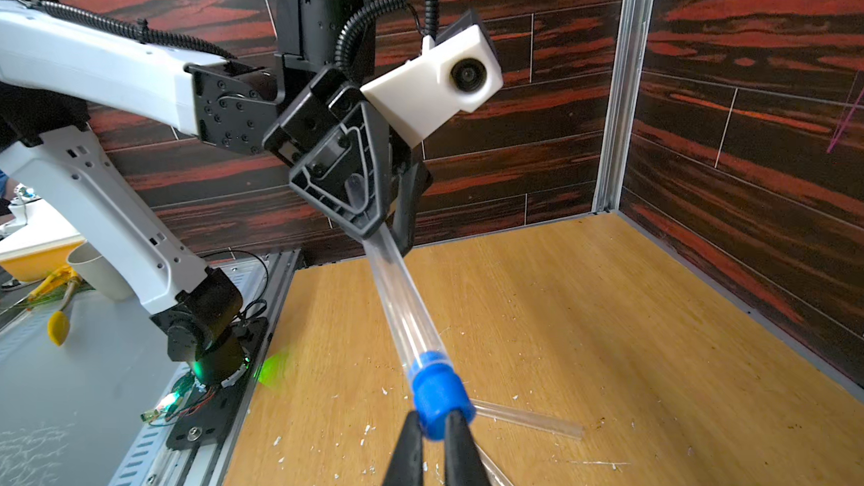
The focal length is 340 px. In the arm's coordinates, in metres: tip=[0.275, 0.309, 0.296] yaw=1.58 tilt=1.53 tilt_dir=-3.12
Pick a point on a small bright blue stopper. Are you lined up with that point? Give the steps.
Small bright blue stopper: at (435, 392)
Going straight down, the gripper lands at: (428, 427)
Offset right in the picture: about 0.003 m
Offset up in the picture: about 0.005 m
Picture right, in the arm's axes = (cos(yaw), sin(yaw)) = (cos(1.58), sin(1.58)) = (-0.009, 1.000)
Picture up, in the arm's axes = (-sin(yaw), cos(yaw)) = (-1.000, -0.009)
Move = offset right * picture right + offset up * picture up = 0.003 * (-0.009, 1.000) + 0.005 * (-1.000, -0.009) = (-0.005, 0.003) m
Goal = tip + move = (0.275, 0.309) + (-0.005, 0.003) = (0.270, 0.312) m
Distance to move = sqrt((-0.005)^2 + 0.003^2) = 0.006 m
Lined up (within 0.02 m)? 0.006 < 0.02, so yes
